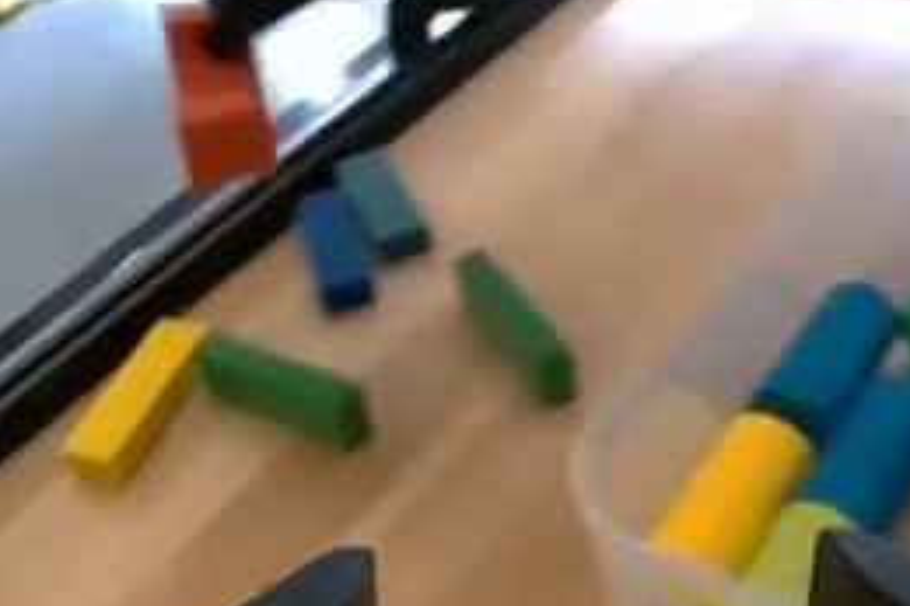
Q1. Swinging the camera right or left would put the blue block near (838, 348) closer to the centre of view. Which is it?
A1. right

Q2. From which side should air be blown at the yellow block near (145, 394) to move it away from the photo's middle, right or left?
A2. right

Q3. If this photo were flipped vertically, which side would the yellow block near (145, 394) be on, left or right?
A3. left

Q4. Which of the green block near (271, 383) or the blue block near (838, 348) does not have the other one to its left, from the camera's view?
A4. the green block

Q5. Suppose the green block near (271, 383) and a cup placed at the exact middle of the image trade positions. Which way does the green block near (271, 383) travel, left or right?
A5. right

